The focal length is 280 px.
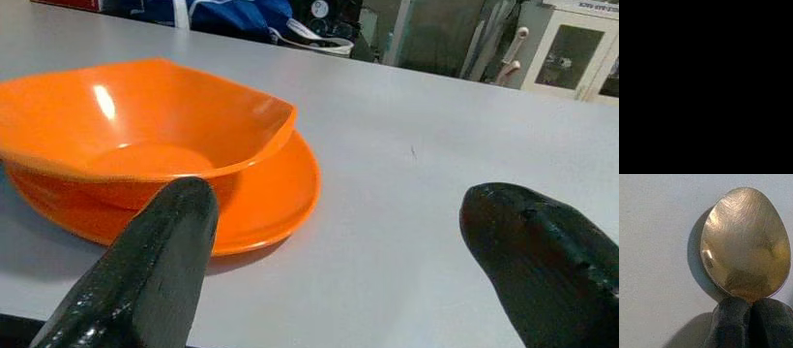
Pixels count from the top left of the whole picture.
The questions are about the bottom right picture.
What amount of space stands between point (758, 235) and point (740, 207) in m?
0.015

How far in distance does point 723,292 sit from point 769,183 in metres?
0.068

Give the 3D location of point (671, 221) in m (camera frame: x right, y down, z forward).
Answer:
(-0.014, -0.016, 0.120)

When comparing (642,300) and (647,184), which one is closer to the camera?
(642,300)

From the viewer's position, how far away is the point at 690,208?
0.125 meters

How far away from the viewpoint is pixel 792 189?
0.146m

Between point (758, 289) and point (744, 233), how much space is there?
2.5cm

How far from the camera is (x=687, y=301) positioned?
105 millimetres

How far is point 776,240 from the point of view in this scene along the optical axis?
12.1 cm

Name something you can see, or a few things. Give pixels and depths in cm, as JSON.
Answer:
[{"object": "gold spoon", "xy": [745, 251], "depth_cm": 11.5}]

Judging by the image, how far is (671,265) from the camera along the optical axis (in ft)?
0.363

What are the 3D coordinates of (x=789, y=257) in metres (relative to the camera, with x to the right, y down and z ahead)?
(0.037, -0.001, 0.118)

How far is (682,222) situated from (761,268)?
0.039 m

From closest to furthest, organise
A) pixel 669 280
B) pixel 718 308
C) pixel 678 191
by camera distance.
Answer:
pixel 718 308 < pixel 669 280 < pixel 678 191

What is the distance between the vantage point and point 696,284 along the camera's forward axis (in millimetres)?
108

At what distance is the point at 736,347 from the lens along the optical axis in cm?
6.5

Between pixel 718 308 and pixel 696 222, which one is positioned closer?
pixel 718 308

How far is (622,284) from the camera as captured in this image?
10.4 cm
